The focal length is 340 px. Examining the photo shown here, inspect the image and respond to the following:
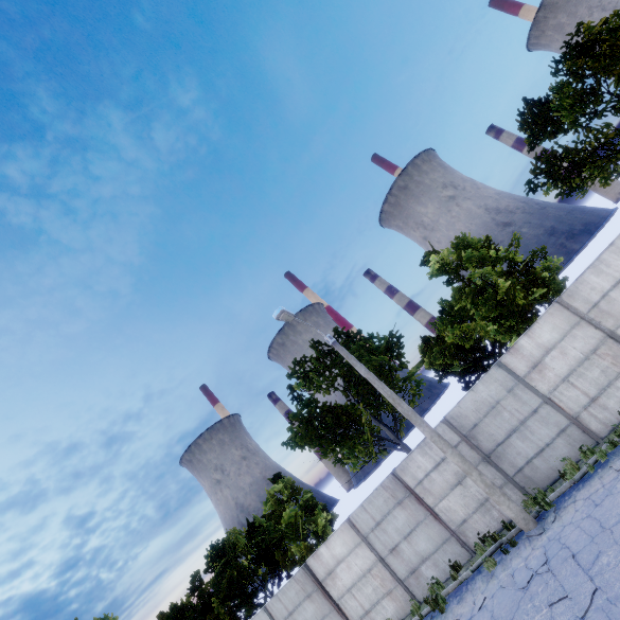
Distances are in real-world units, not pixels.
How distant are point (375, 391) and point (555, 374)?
352 inches

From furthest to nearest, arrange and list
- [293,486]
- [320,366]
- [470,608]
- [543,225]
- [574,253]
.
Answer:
[543,225] → [574,253] → [293,486] → [320,366] → [470,608]

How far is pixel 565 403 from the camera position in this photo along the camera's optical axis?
1138 cm

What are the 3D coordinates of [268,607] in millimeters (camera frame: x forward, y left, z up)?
(14936, 1781, -13057)

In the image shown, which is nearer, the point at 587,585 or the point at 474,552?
the point at 587,585

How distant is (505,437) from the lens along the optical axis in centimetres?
1201

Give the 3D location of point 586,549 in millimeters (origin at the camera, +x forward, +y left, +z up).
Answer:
(8037, -6536, -5642)

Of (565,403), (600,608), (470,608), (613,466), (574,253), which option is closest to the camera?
(600,608)

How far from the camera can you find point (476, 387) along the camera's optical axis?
1250cm

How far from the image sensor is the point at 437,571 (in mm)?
12529

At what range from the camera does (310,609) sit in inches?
560

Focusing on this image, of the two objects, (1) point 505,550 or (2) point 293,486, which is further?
(2) point 293,486

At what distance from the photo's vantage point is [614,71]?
12937 mm

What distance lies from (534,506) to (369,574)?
22.5ft

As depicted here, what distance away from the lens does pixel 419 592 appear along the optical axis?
12712mm

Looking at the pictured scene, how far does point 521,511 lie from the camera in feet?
34.4

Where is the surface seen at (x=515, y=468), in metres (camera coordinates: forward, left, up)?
(11.80, -7.15, -5.51)

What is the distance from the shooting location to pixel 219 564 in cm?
2013

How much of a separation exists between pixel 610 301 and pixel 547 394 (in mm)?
3649

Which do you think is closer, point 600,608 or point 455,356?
point 600,608

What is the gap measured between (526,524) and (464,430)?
123 inches

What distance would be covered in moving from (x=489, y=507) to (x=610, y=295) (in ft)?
27.2

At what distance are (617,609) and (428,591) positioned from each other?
316 inches
